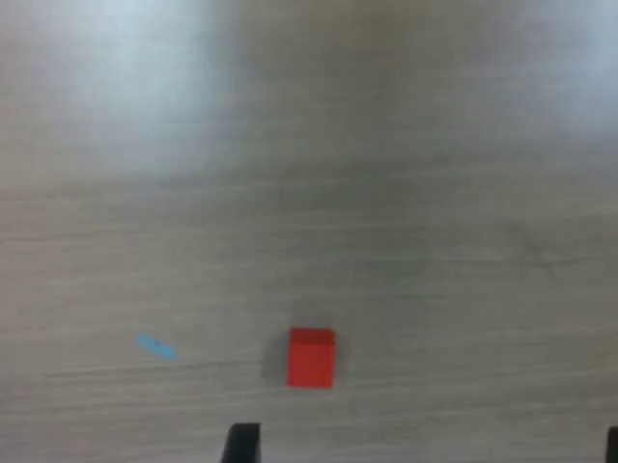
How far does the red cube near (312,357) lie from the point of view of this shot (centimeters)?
31.8cm from the camera.
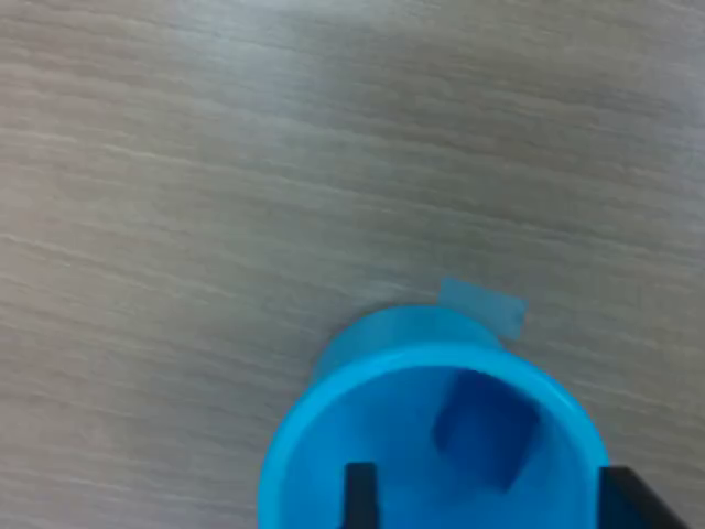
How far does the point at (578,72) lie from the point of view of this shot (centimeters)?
23.5cm from the camera.
